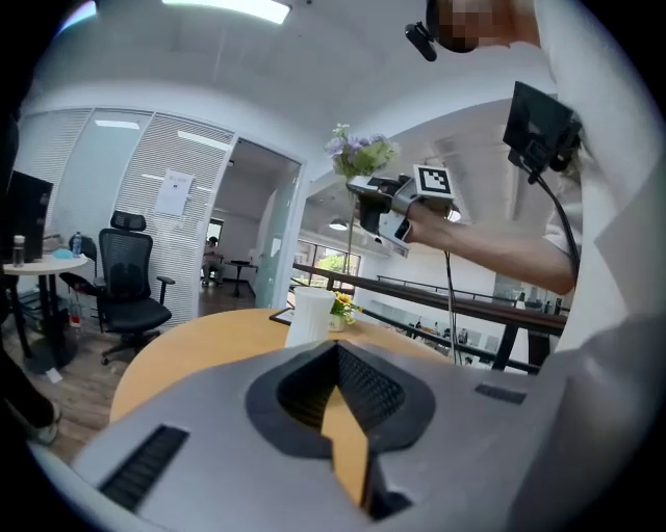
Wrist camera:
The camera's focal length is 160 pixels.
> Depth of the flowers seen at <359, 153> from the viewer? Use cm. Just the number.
27.2
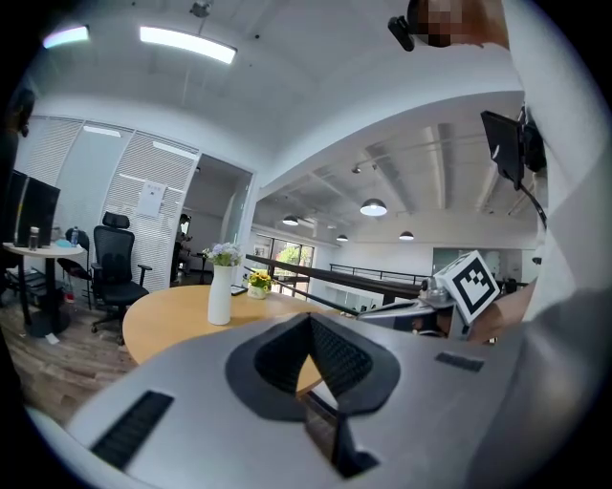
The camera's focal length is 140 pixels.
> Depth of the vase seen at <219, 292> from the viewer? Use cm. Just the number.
46.9
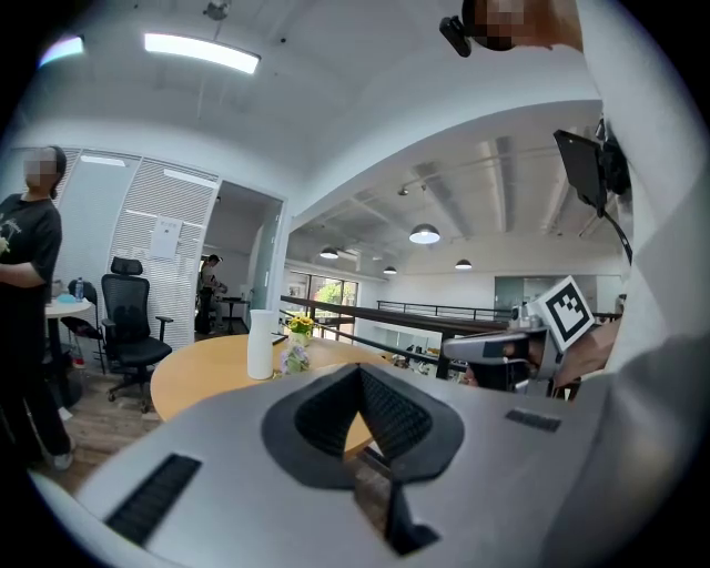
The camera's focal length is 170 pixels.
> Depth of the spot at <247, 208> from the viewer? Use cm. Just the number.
352.0
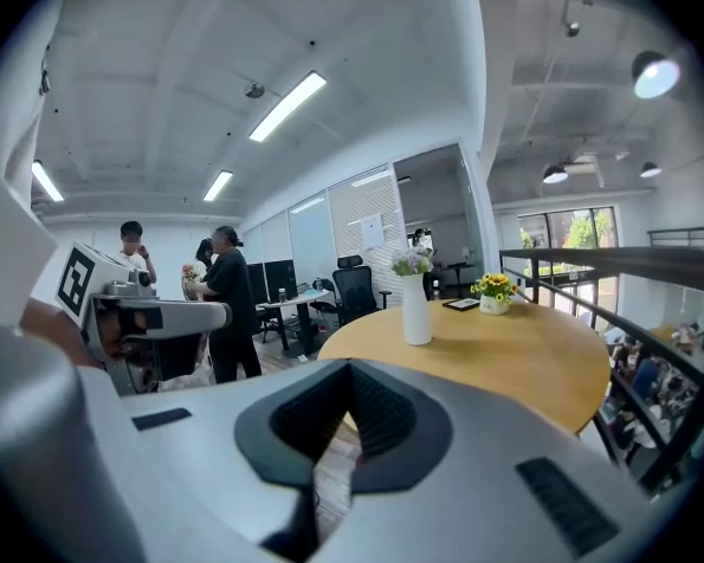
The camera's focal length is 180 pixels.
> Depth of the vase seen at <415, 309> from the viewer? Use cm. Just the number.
53.4
